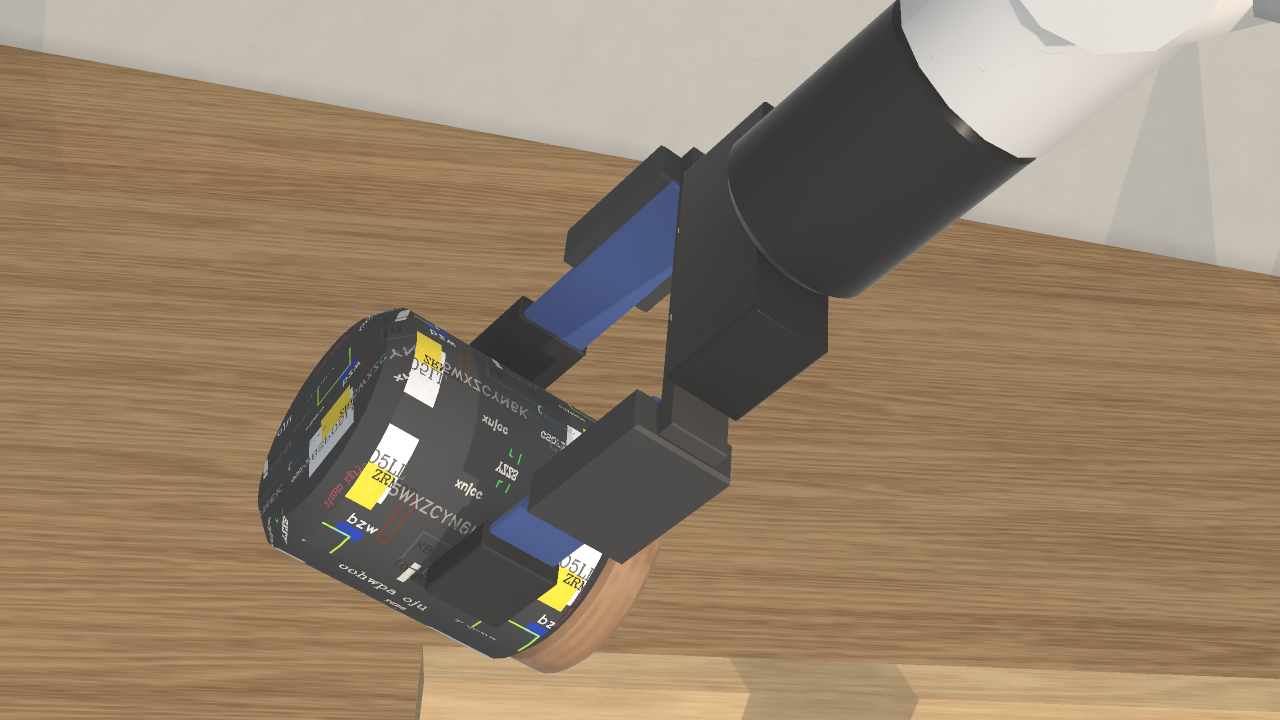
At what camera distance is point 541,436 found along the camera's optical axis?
0.56 meters

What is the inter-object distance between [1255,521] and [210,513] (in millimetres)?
1553

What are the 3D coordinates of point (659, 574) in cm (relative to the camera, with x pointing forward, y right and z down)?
(261.4, 2.6, 28.9)

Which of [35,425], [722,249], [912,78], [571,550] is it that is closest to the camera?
[912,78]

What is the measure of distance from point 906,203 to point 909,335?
2.85 meters

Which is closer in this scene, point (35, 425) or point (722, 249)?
point (722, 249)

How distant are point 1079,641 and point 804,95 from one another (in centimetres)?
226.7

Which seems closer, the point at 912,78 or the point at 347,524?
the point at 912,78

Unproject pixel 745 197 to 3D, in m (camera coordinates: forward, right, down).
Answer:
(0.480, 0.026, -0.040)

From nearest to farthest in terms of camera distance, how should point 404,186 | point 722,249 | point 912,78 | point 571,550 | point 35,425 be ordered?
point 912,78 → point 722,249 → point 571,550 → point 35,425 → point 404,186

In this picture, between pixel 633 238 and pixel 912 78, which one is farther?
pixel 633 238

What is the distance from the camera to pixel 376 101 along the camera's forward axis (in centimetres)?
371.1

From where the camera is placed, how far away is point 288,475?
1.858 feet

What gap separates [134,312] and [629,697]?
2.40 m

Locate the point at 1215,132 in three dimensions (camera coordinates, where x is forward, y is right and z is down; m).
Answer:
(3.565, 1.059, -0.419)

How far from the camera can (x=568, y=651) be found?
581mm

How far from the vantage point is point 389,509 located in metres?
0.54

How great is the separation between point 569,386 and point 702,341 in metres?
2.51

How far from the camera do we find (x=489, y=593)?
1.779 ft

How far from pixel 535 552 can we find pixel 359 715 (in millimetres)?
1821

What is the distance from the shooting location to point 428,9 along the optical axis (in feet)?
11.83

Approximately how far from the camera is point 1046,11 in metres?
0.42

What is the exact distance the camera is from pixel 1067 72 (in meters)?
0.43
